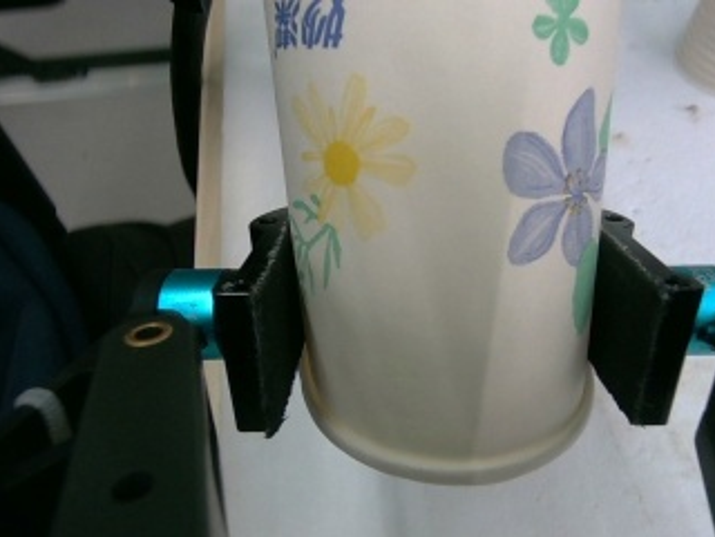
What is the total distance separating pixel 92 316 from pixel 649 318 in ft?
1.097

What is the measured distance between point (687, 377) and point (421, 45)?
0.586 ft

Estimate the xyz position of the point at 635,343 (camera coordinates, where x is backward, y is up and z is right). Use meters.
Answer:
(-0.077, -0.013, 0.047)

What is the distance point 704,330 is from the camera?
2.87 inches

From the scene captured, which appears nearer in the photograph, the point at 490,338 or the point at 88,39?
the point at 490,338

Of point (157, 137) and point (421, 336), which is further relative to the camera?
point (157, 137)

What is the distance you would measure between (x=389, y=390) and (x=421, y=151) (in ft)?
0.130

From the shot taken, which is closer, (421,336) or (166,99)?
(421,336)

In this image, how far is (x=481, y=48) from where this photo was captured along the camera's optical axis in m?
0.064

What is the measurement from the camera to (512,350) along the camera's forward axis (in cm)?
7.7

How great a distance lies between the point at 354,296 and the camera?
80mm

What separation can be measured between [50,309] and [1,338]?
3.4 centimetres

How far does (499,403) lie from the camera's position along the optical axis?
7.9 centimetres

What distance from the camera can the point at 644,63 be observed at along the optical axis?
0.913 feet

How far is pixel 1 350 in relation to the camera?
0.822ft

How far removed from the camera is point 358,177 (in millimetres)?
74

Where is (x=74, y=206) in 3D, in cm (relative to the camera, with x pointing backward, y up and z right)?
(-121.5, 14.7, -67.2)

